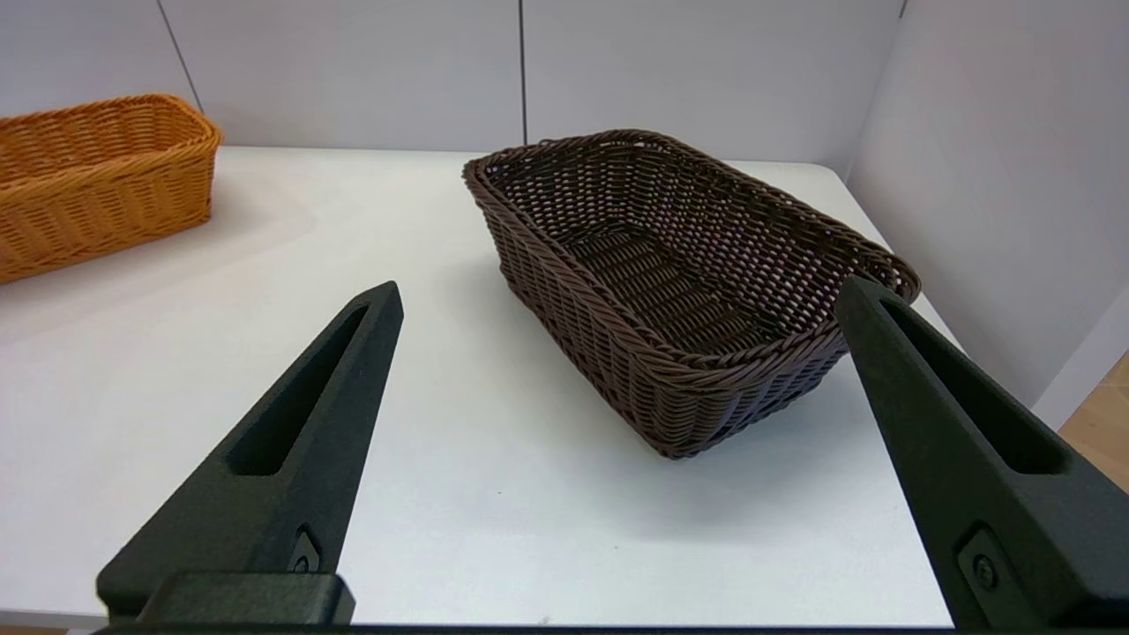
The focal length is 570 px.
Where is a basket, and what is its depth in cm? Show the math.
Pixel: (676, 270)
Edge pixels: (560, 347), (750, 177)
Span in the image = sqrt((750 - 560)**2 + (347 - 177)**2) = 255 px
True span ~ 19.0 cm
Depth = focal length * true span / span in the image = 570 * 19.0 / 255 = 42.5 cm
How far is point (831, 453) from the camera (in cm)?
33.2
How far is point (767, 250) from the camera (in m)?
0.41
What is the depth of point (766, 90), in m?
0.60
